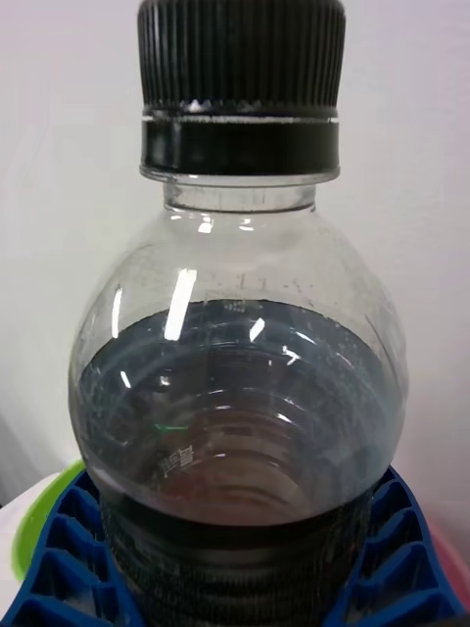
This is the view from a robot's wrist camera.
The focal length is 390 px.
Give the 3D distance separating the spot at pixel (38, 487) and the spot at pixel (29, 548). Use cm. Answer in JSON.

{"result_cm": 51.0}

Please compare the spot at pixel (29, 548) and the spot at pixel (38, 487) and say which is nearer to the camera. Answer in JSON.

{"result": "spot at pixel (29, 548)"}

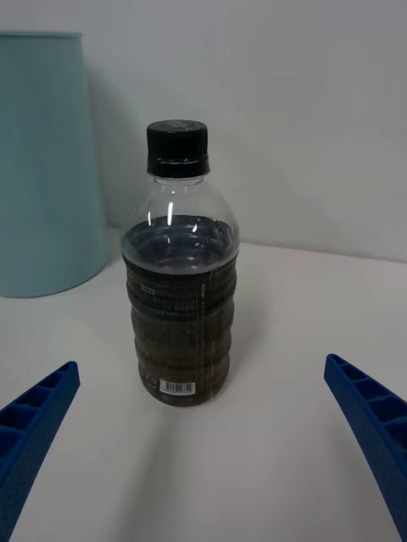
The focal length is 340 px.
Give the 3D distance separating the bottle near (178, 279) and the spot at pixel (257, 336). Use cm. Answer in JSON.

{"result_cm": 14.7}

Please compare the spot at pixel (220, 318) and the bottle near (178, 279) and say which is nearer to the camera. Answer in JSON.

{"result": "bottle near (178, 279)"}

